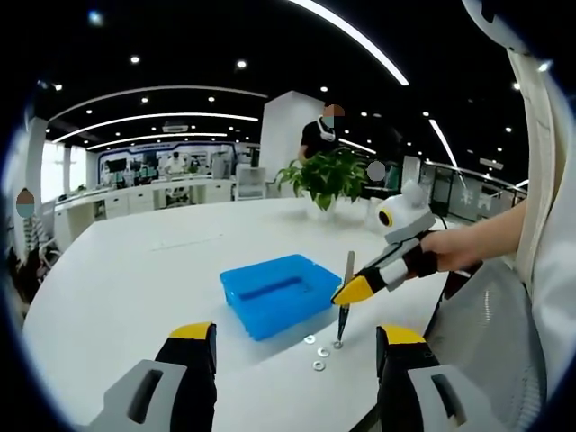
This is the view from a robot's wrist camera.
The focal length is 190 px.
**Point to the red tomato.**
I don't see a red tomato.

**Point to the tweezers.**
column 342, row 317

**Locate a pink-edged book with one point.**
This image doesn't seem to have a pink-edged book in it.

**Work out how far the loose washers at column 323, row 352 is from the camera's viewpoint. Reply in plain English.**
The camera is separated from the loose washers at column 323, row 352 by 8.6 in.

